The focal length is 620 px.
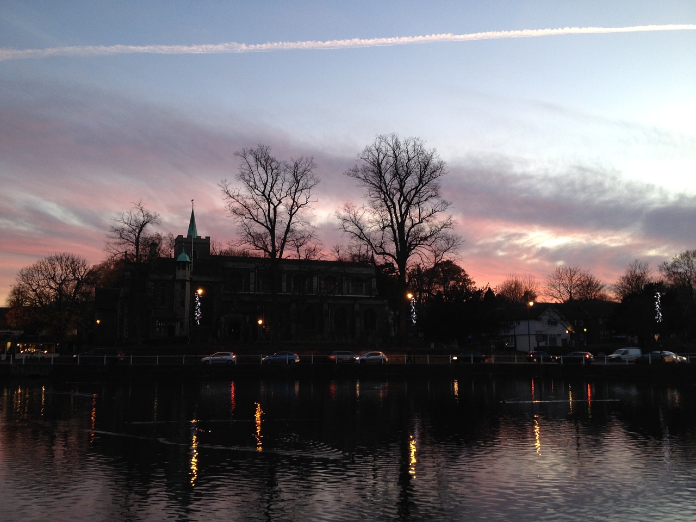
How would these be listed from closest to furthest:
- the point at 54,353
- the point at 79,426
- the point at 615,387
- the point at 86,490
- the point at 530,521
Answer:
the point at 530,521
the point at 86,490
the point at 79,426
the point at 615,387
the point at 54,353

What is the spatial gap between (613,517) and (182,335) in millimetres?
70091

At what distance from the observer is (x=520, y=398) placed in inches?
1346

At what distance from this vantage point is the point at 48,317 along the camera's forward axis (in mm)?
78750

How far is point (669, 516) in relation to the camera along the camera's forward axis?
432 inches

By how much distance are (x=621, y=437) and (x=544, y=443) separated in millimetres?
3214

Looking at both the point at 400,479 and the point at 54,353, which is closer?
the point at 400,479

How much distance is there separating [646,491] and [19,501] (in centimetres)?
1248

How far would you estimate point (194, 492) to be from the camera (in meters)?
12.8

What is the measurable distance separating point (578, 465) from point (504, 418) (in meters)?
9.43

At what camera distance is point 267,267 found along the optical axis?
69125 mm

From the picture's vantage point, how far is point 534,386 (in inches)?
1762

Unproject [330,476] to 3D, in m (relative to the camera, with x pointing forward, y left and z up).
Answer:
(14.40, 0.40, -4.98)

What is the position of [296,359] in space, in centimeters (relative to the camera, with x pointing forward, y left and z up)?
(5672, 469, -895)

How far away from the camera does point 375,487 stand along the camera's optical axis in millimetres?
13344

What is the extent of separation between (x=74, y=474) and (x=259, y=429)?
816 cm

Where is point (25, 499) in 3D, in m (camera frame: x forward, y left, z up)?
(12.11, 6.28, -4.64)

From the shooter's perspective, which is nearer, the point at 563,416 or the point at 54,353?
the point at 563,416

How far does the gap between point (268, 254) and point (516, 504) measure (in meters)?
54.0

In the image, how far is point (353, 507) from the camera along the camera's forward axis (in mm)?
11734

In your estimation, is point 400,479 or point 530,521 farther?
point 400,479

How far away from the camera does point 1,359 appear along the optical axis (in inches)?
2304

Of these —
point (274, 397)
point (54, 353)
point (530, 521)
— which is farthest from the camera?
point (54, 353)
